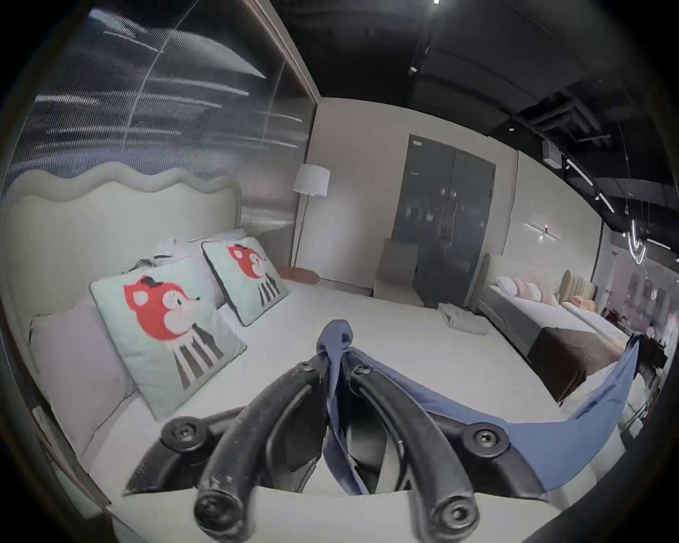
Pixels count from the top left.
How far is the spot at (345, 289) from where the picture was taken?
~281.4 cm
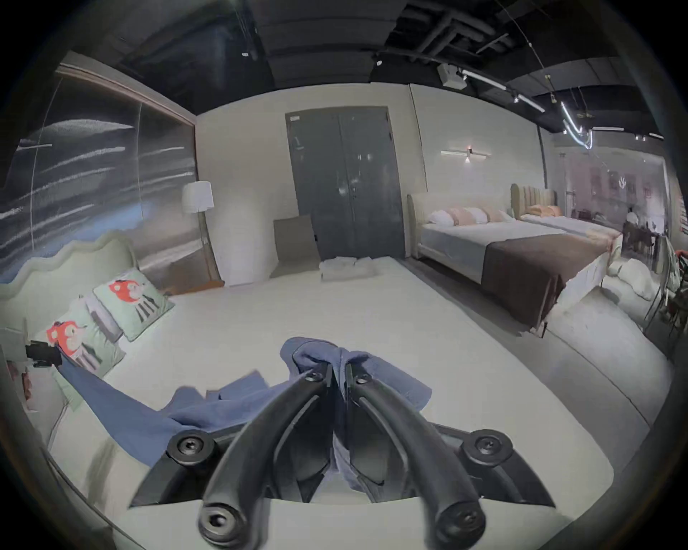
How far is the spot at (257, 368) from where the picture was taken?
~49.0 cm
